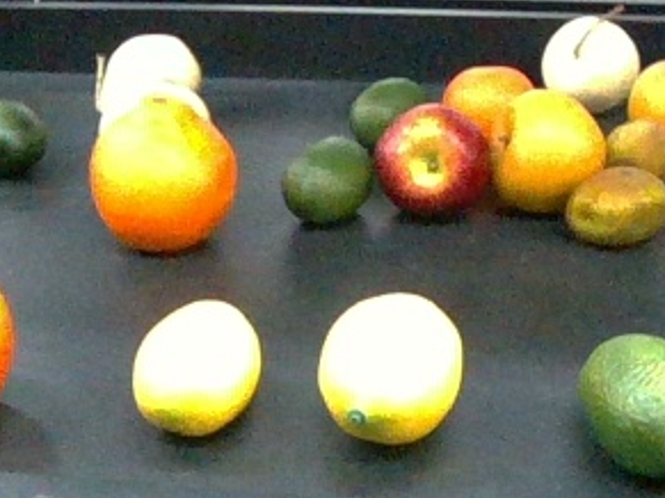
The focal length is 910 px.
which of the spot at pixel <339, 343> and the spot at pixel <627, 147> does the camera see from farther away the spot at pixel <627, 147>
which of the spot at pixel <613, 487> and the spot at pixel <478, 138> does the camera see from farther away the spot at pixel <478, 138>
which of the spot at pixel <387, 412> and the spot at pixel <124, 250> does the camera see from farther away the spot at pixel <124, 250>
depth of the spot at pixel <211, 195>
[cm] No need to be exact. about 61 cm
